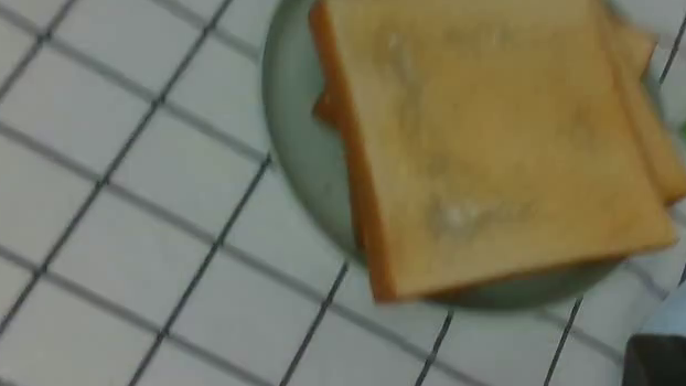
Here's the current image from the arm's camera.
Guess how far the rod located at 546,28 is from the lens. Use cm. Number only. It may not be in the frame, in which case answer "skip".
skip
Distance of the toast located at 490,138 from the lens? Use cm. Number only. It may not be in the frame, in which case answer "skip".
37.5
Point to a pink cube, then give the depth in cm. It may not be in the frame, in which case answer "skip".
skip
